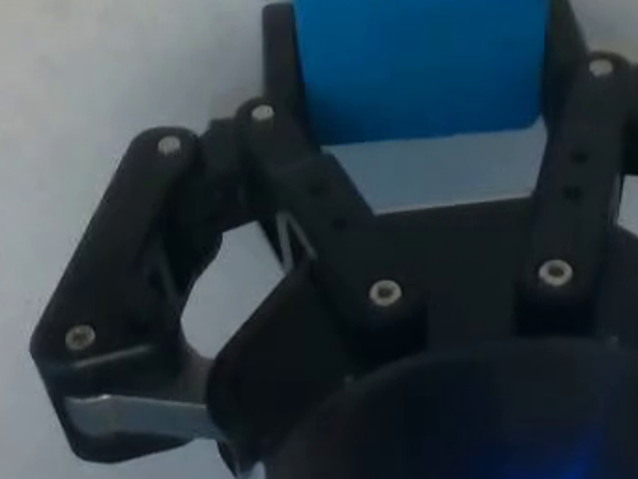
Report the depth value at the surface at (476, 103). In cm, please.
roughly 21.7cm

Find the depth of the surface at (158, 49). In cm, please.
roughly 28.0cm

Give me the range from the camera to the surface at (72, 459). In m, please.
roughly 0.401m

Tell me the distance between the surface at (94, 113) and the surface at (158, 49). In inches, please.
roughly 1.1in

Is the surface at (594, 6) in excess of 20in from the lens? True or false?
false

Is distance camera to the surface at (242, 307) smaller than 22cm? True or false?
false

